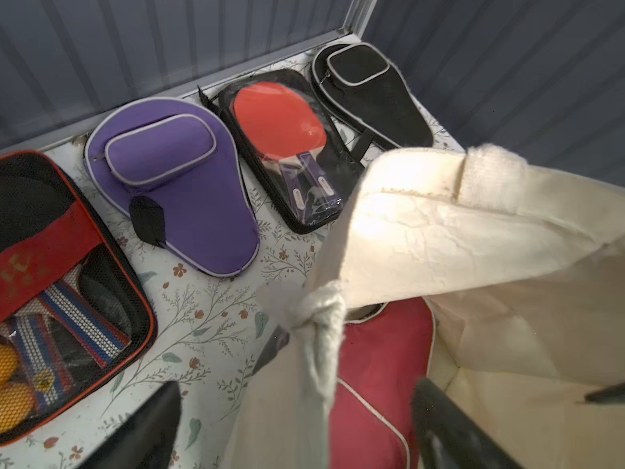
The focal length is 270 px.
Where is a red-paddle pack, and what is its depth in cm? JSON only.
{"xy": [285, 138], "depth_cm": 43.3}
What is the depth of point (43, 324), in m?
0.278
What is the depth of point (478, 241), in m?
0.168
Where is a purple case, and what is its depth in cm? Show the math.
Pixel: (176, 179)
Endpoints: (119, 108), (252, 262)
Size in the image = sqrt((252 - 119)**2 + (262 - 108)**2) = 203 px
True size ~ 28.2 cm
Distance from the camera = focal length * true size / size in the image = 270 * 28.2 / 203 = 37.5 cm
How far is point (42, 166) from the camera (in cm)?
32.8
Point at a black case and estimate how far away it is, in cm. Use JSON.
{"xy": [367, 91], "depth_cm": 51.8}
